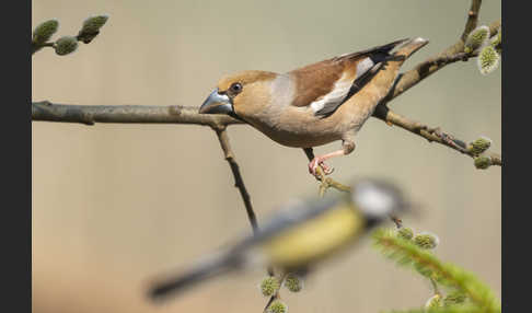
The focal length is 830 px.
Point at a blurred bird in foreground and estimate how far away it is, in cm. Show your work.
Pixel: (298, 234)
Endpoints: (149, 293), (401, 195)
Apparent size = sqrt((401 - 149)^2 + (293 - 195)^2) = 270 px
Actual size: about 13.0 cm
Distance = focal length * actual size / apparent size = 830 * 13.0 / 270 = 40.0 cm
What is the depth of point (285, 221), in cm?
39.5
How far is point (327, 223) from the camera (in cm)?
40.1
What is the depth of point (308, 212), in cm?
39.7
